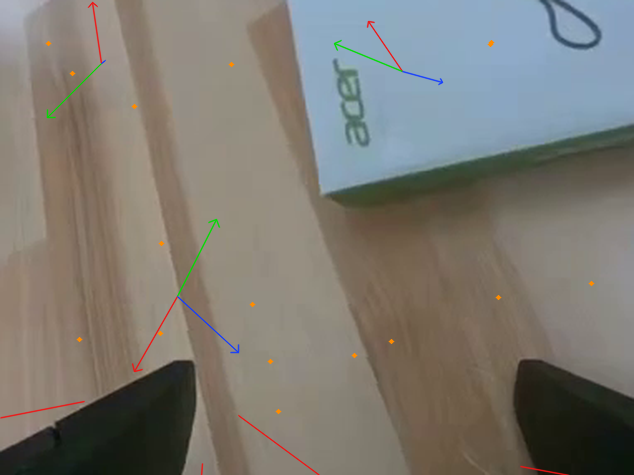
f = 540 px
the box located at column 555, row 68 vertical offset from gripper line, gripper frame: 5.9 centimetres up.
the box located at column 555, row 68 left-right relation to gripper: Right.
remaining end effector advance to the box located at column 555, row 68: 1.9 centimetres.
